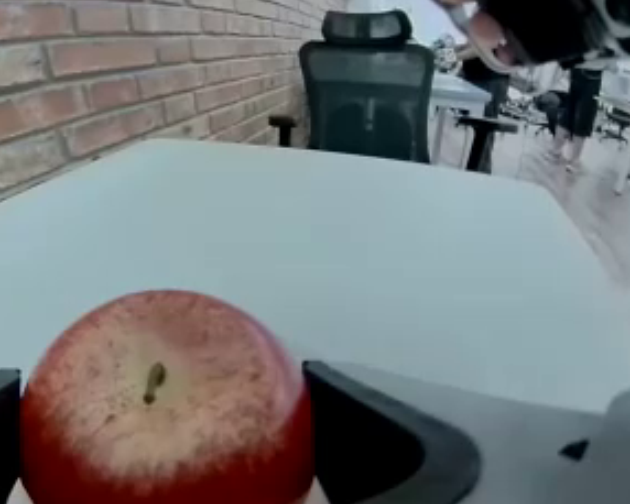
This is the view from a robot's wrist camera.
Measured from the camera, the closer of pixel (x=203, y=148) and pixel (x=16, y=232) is pixel (x=16, y=232).
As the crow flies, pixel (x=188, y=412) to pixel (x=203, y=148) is 45 centimetres.
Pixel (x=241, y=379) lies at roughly 8 centimetres from the camera.
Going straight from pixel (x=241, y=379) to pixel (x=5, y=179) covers 39 centimetres.
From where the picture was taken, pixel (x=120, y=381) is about 7 centimetres away.
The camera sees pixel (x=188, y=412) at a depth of 7 centimetres.
